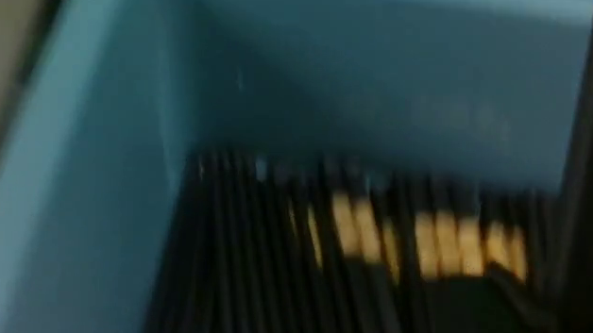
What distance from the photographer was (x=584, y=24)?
9.29 inches

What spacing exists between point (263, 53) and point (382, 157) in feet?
0.189

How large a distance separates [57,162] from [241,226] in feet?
0.294

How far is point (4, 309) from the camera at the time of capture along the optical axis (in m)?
0.181

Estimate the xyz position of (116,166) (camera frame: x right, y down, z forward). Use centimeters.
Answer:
(-5.0, 0.0, 23.4)

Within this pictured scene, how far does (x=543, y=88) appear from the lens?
0.845 ft

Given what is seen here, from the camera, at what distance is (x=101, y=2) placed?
22.5 centimetres

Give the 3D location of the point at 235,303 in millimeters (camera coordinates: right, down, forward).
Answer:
(-19, 42, 267)

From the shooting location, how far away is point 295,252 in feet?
0.903

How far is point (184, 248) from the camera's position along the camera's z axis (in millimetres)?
274

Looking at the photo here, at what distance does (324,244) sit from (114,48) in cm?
9.6

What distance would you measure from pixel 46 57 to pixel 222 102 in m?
0.077

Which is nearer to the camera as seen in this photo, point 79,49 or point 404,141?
point 79,49

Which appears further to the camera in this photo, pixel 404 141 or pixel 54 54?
pixel 404 141

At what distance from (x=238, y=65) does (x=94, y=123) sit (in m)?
0.065

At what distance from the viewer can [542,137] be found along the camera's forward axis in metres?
0.273

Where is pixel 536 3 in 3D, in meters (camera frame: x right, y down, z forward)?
(0.063, -0.043, 0.230)

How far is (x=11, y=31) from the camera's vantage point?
8.51 inches

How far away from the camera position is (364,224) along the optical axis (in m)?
0.282

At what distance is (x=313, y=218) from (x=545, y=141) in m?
0.076
